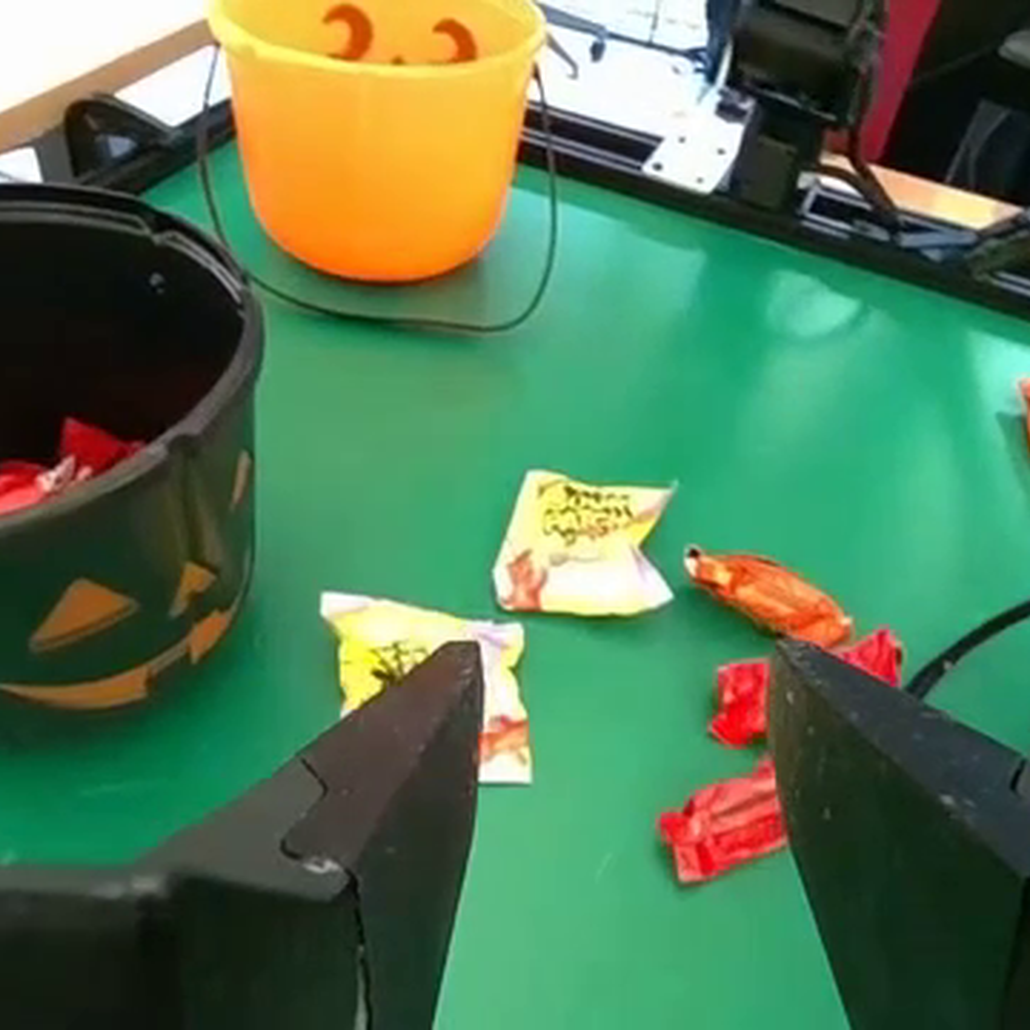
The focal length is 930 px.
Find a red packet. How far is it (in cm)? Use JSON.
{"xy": [725, 828], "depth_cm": 31.8}
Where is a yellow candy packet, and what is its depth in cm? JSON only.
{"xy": [573, 570], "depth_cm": 38.8}
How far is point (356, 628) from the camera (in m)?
0.349
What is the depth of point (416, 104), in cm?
44.3
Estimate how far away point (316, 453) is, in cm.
44.0
